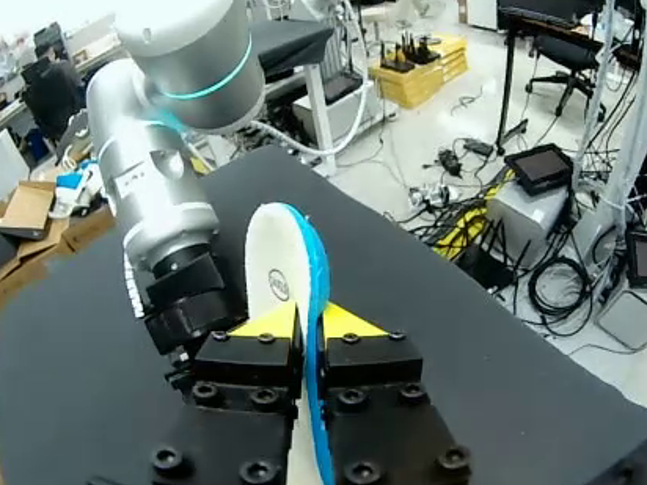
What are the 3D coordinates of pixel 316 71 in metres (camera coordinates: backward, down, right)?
(-1.283, -0.727, -0.027)

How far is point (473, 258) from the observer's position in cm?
110.3

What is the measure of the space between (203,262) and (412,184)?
1424 millimetres

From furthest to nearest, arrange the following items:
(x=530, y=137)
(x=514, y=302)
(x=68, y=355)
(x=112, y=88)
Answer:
(x=530, y=137) > (x=514, y=302) > (x=68, y=355) > (x=112, y=88)

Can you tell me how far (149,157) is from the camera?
26.3 cm

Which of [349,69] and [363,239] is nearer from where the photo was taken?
[363,239]

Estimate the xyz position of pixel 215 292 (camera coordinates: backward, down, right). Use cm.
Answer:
(-22.8, 3.8, -7.6)

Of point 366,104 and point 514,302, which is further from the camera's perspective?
point 366,104

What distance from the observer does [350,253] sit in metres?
0.399

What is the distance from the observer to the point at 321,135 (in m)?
1.527

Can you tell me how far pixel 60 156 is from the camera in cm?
105.1

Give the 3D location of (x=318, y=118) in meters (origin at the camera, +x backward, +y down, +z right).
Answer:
(-1.454, -0.570, -0.024)

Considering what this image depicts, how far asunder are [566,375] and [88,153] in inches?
58.58

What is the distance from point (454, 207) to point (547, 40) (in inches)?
59.17

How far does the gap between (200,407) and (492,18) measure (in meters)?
4.285

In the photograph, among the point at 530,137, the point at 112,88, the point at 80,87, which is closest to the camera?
the point at 112,88

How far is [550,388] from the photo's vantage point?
24.1cm

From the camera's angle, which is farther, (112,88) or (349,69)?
(349,69)

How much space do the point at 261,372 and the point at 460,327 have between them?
28.3 cm

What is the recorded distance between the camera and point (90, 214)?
98.1 centimetres

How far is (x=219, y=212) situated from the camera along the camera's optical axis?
0.489m

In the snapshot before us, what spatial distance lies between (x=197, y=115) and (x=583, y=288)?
1198 mm

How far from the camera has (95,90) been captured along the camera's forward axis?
273 millimetres
